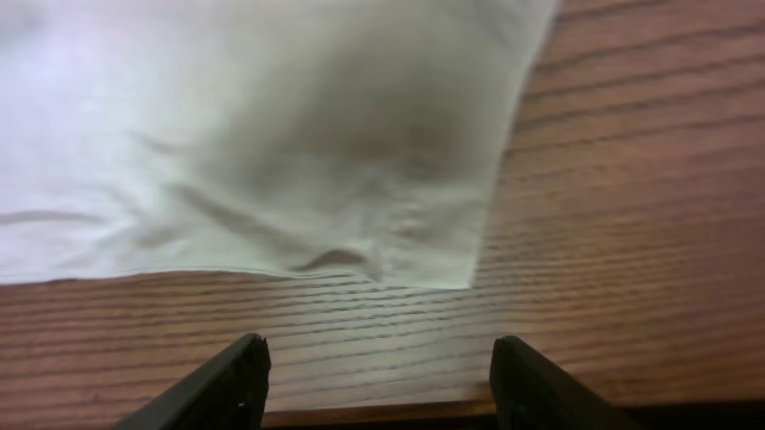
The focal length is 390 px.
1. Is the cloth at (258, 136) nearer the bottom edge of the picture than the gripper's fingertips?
no
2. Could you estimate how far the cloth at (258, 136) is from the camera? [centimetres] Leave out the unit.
13.2
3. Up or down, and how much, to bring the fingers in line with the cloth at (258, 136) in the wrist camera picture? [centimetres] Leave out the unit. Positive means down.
-4.0
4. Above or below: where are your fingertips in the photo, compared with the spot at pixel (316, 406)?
above
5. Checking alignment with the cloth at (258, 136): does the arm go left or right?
left
